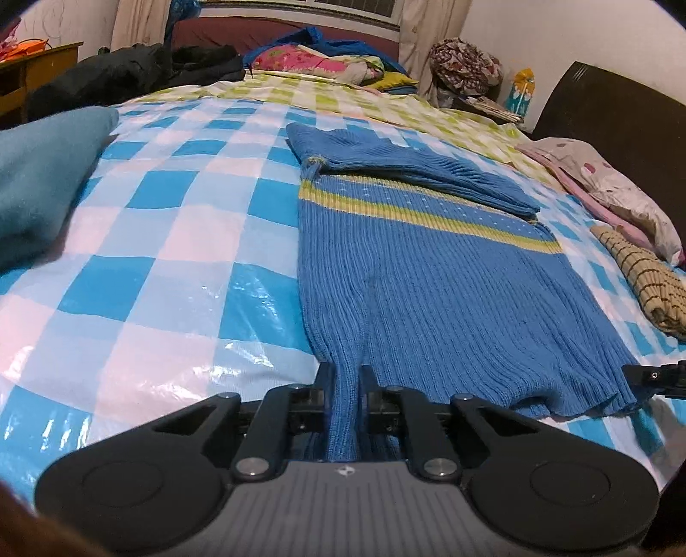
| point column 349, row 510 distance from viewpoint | 4.8 centimetres |
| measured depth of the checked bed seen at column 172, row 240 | 20.4 centimetres |
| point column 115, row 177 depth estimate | 24.7 centimetres |
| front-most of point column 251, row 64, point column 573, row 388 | point column 573, row 388 |
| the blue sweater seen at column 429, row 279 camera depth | 23.7 centimetres |
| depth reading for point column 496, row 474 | 5.3 centimetres |
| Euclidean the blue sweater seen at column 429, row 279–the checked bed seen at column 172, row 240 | 19.3 centimetres |
